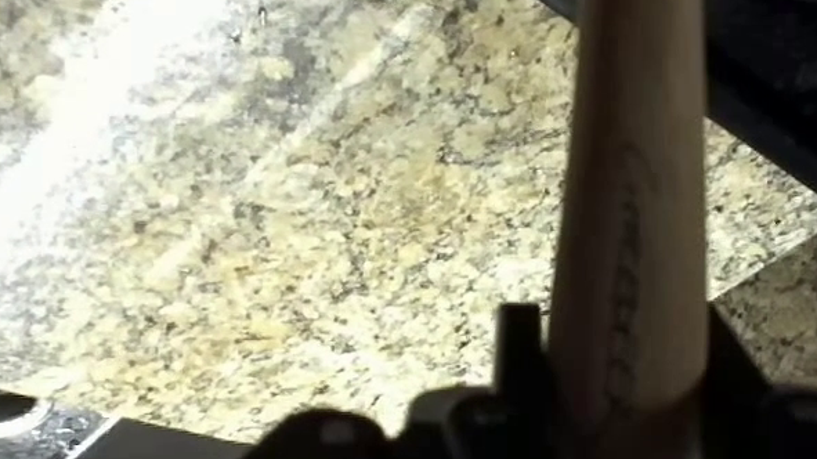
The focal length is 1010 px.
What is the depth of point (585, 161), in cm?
14.4
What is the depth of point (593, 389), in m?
0.140
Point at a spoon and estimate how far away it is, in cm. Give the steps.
Position in the image: (640, 76)
Edges: (566, 172), (704, 172)
Apparent size = 704 − 566 = 138 px
Real size ≈ 1.9 cm
Distance from the camera = focal length × real size ÷ apparent size = 1010 × 1.9 ÷ 138 = 13.9 cm
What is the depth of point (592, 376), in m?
0.141
